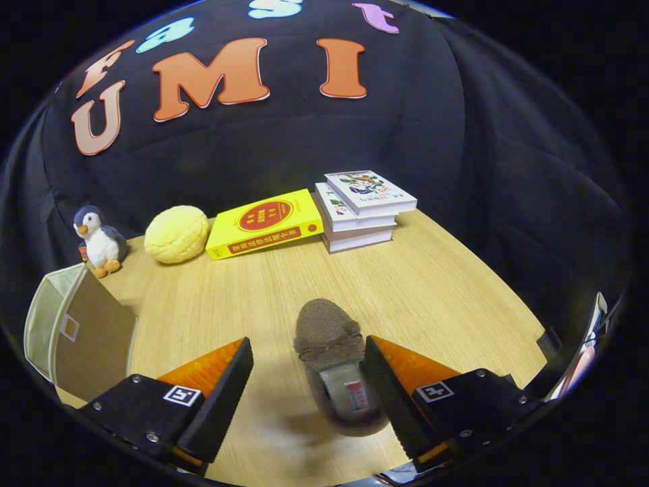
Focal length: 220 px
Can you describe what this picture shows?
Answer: A fisheye view shows a gripper reaching toward a brown slipper on a wooden table, with books, plush items and a fabric bin around it and colourful letters on a dark cloth behind.
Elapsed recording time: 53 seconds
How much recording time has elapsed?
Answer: The elapsed recording time is 53 seconds.
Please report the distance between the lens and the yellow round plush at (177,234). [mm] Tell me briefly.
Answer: Somewhere near 413 millimetres.
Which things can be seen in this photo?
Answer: A slipper, a penguin plush, a round yellow plush, a yellow book, a stack of white books, a fabric bin, cut-out letters and two gripper jaws are in view.
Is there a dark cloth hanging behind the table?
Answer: Yes, there is.
